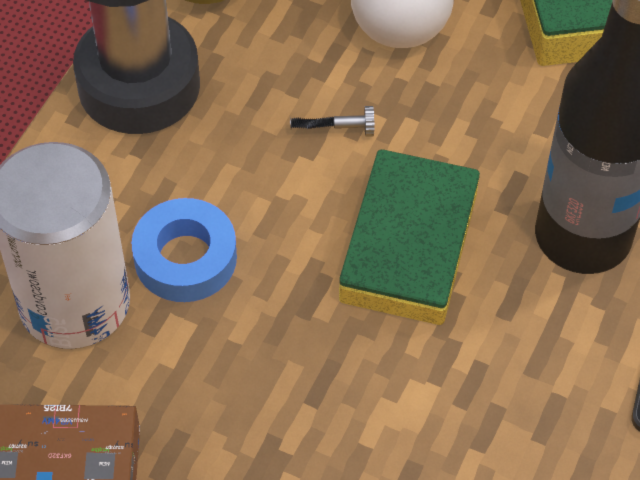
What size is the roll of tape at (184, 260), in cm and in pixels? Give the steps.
Physical span ≈ 6.5 cm
Endpoints: (184, 198), (184, 301)
Span in pixels = 301 − 198 = 103 px
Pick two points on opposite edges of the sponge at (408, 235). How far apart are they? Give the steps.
Physical span ≈ 6.5 cm
Endpoints: (356, 222), (462, 249)
Span in pixels = √((462 − 356)² + (249 − 222)²) = 109 px
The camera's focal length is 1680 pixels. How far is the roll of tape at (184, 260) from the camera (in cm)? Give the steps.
Depth = focal length × physical span ÷ span in pixels = 1680 × 6.5 ÷ 103 = 106.0 cm
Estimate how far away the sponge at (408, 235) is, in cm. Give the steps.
Depth = focal length × physical span ÷ span in pixels = 1680 × 6.5 ÷ 109 = 100.2 cm
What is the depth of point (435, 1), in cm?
105.8
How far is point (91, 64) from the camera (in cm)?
105.1
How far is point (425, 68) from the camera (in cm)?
109.5
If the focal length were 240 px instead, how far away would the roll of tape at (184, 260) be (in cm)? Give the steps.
Depth = focal length × physical span ÷ span in pixels = 240 × 6.5 ÷ 103 = 15.1 cm
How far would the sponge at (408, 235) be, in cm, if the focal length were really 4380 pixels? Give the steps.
Depth = focal length × physical span ÷ span in pixels = 4380 × 6.5 ÷ 109 = 261.2 cm
